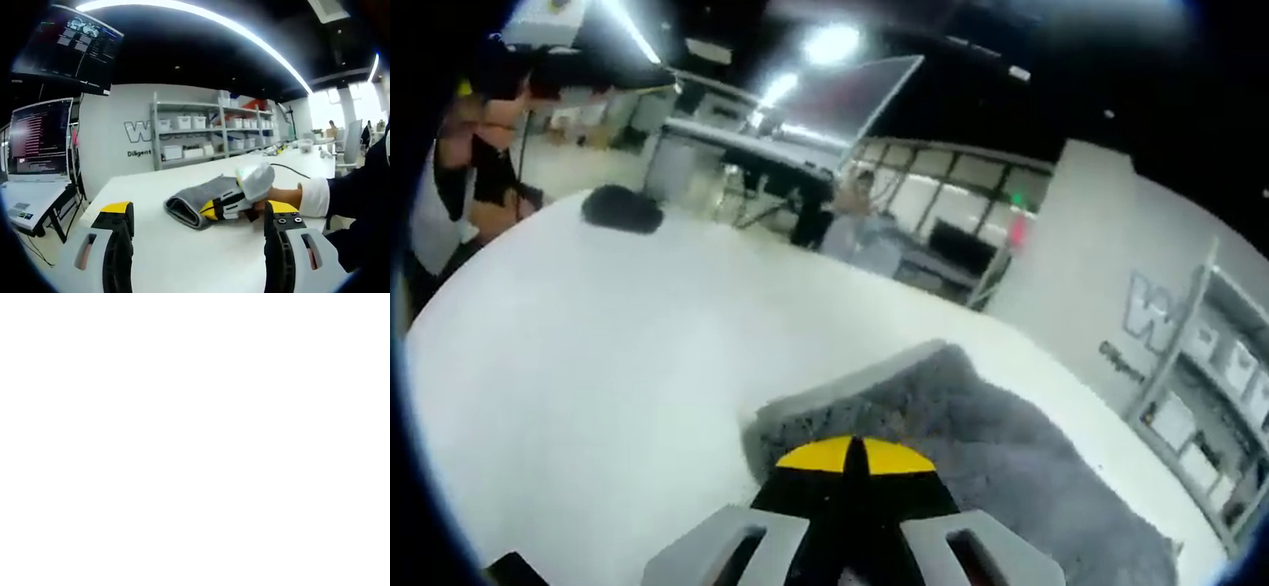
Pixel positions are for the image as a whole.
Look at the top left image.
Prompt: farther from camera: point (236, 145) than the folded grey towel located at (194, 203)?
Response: yes

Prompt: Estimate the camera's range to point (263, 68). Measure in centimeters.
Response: 278.0

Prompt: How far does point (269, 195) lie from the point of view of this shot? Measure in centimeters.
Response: 23.6

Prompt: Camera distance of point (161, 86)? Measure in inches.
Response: 117.6

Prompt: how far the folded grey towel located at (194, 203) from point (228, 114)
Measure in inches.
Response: 146.9

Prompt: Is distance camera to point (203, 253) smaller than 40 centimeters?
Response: yes

